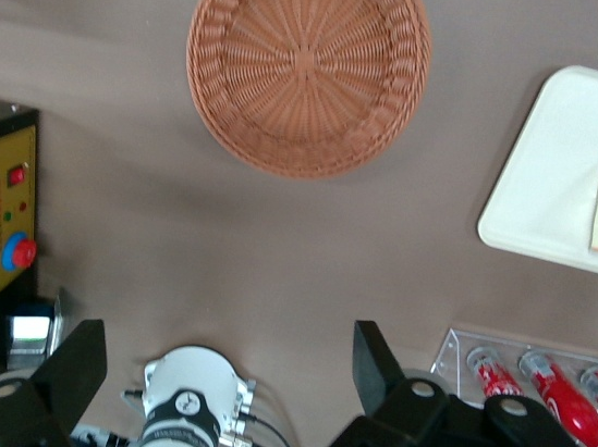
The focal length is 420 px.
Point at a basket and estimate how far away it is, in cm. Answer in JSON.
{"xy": [307, 53], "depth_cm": 54.6}
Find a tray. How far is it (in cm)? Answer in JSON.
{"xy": [556, 186], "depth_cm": 59.6}
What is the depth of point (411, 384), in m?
0.107
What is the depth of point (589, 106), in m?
0.554
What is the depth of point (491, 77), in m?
0.552
